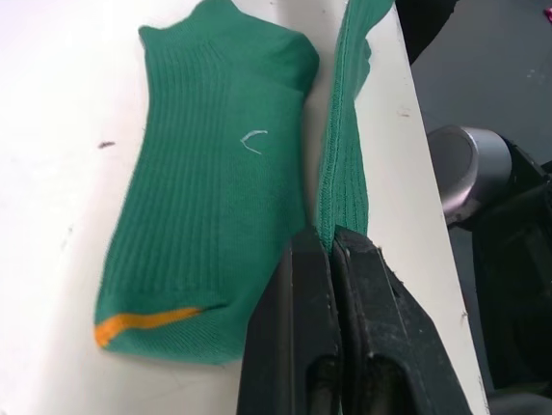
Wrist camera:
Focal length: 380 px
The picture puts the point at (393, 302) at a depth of 0.066 metres.
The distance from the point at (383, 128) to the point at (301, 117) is 0.044 metres.
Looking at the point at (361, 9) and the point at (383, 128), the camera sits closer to the point at (361, 9).
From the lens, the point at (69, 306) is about 0.127 metres away.
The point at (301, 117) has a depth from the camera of 0.177 metres.
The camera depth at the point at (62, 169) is 0.156 metres.
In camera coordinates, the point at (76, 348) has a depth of 0.121 metres.
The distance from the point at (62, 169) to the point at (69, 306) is 0.059 metres.
